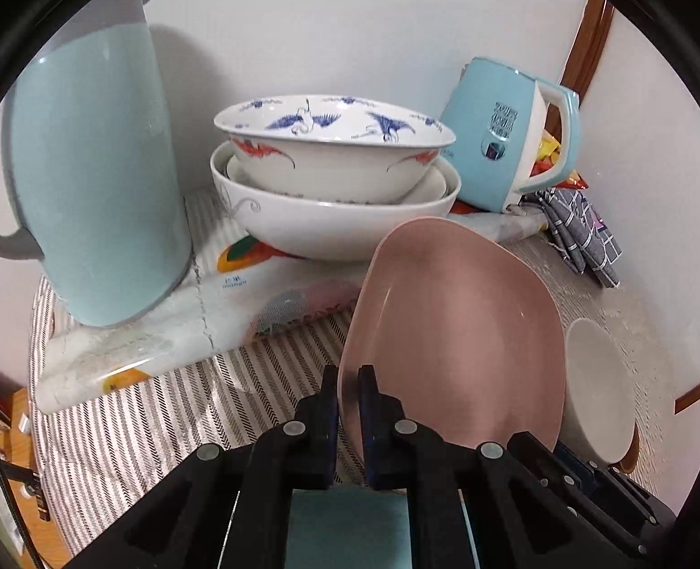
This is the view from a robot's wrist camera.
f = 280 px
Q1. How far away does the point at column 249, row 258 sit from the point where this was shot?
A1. 20.9 centimetres

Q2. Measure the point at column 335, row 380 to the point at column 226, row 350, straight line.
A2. 8.3 centimetres

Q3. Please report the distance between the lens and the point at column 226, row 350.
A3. 15.0 centimetres

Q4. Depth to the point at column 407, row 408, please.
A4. 12.8 centimetres

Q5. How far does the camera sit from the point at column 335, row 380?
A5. 10.2 centimetres

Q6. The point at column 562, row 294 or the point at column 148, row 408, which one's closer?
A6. The point at column 148, row 408

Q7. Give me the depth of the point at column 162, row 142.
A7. 12.3 centimetres

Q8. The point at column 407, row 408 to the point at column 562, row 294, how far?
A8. 29.1 centimetres

